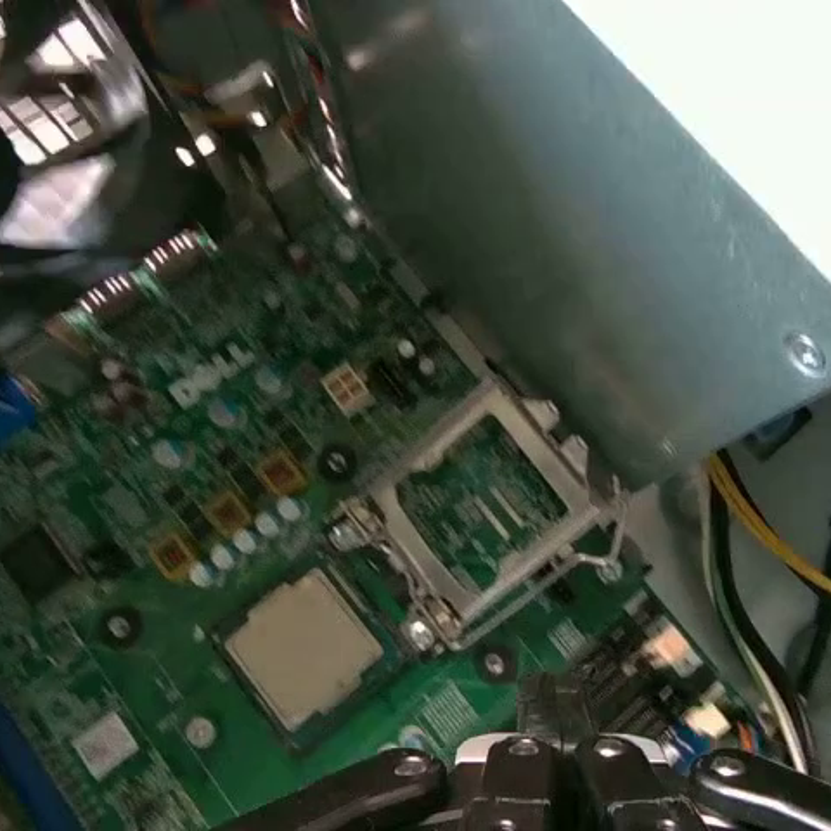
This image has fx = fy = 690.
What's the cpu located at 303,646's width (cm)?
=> about 3.2 cm
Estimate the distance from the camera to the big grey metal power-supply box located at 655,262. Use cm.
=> about 10.4 cm
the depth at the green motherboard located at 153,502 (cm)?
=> about 19.9 cm
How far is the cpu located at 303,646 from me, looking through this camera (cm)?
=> about 18.7 cm
